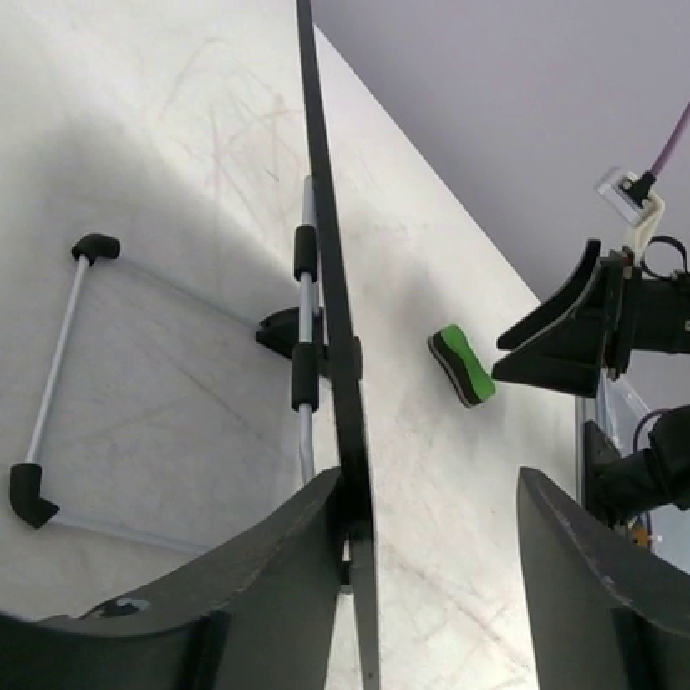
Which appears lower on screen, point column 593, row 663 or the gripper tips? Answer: In the image, point column 593, row 663 appears lower than the gripper tips.
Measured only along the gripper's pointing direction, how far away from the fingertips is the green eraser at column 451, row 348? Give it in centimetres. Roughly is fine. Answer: That'd be 31 centimetres.
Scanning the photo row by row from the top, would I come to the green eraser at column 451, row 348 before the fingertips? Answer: Yes.
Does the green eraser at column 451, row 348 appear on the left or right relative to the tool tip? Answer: Right, I think.
